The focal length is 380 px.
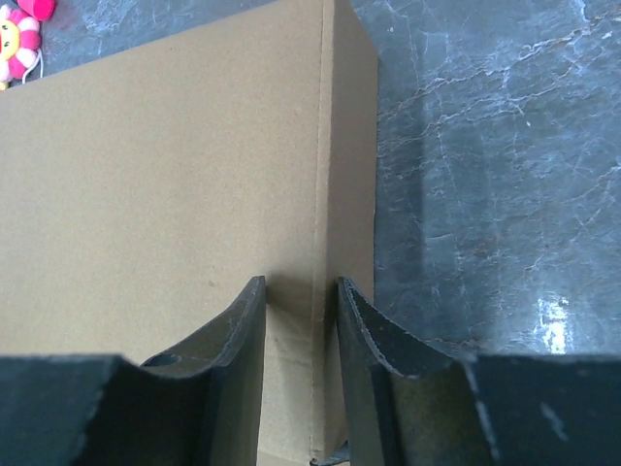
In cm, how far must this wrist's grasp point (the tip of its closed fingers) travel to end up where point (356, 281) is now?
3.0

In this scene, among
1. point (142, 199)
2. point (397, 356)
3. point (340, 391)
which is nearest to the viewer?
point (397, 356)

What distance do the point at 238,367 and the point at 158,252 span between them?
113 mm

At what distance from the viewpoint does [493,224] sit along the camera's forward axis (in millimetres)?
169

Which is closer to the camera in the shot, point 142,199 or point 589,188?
point 589,188

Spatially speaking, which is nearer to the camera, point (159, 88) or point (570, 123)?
point (570, 123)

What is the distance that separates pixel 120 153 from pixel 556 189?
0.204 m

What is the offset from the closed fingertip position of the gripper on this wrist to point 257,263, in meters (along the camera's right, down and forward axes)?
(-0.018, -0.009, 0.002)

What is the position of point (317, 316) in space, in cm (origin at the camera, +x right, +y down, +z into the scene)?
(0.3, 3.0, 13.8)

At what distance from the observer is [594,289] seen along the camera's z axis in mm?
151

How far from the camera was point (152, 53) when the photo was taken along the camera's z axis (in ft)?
0.615

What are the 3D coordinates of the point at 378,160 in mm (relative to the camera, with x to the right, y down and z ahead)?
(36, -38, 195)

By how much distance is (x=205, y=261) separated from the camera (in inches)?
6.38

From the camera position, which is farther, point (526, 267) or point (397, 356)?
point (526, 267)

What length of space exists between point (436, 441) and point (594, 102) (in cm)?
17.0

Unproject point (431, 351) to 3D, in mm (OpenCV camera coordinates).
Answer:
(25, 24, 78)

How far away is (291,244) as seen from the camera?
145 mm

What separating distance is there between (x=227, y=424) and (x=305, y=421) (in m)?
0.080

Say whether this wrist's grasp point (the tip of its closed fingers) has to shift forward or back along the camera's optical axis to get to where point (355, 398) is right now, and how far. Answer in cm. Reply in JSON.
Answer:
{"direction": "back", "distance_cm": 5.7}

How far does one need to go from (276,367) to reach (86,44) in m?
0.323

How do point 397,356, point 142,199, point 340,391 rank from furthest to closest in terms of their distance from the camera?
point 142,199 > point 340,391 > point 397,356

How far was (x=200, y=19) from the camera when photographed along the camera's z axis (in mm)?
259

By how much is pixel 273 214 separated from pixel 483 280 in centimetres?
9.9

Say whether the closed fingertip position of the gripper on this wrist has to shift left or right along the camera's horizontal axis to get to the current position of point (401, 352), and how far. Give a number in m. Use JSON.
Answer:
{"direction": "right", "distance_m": 0.021}

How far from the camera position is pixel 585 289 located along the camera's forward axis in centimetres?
15.2

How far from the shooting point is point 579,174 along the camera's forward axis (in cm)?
15.6

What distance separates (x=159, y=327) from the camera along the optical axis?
17.2 cm
